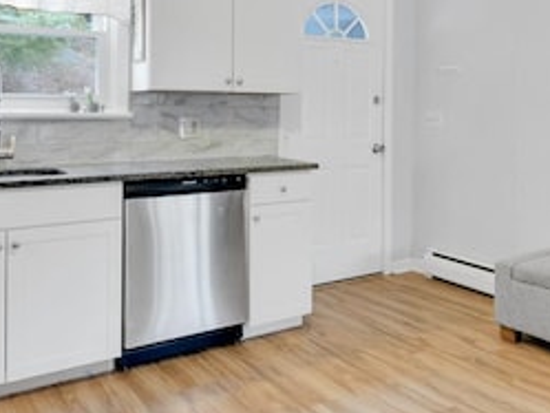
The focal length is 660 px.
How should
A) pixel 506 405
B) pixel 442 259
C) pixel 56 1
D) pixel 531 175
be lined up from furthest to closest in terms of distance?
pixel 442 259 > pixel 531 175 > pixel 56 1 > pixel 506 405

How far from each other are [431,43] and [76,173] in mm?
2698

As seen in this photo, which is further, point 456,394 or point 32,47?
point 32,47

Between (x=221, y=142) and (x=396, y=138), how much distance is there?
1.45 meters

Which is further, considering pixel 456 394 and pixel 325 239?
pixel 325 239

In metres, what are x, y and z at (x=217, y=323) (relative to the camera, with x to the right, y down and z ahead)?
(-0.26, 0.55, 3.43)

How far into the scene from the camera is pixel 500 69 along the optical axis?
160 inches

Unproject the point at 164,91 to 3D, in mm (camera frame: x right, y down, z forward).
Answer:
(-577, -632, 3625)

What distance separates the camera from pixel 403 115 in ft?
15.7

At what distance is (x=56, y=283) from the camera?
3.03 m

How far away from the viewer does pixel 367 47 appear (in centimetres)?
460

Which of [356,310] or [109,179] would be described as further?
[356,310]

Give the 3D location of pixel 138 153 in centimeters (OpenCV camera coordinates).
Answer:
(-72, -31, 372)

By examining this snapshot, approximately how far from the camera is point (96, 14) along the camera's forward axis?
346cm

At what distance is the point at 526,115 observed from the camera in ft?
12.8

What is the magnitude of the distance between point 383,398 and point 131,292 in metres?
1.22

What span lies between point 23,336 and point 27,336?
0.06ft

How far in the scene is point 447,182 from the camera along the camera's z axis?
4.57m

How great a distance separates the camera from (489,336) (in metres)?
3.56

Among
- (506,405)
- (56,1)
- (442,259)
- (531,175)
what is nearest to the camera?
(506,405)

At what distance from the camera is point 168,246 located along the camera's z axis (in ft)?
10.7

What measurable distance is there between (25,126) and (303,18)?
180 cm

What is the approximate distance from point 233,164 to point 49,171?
2.85 ft
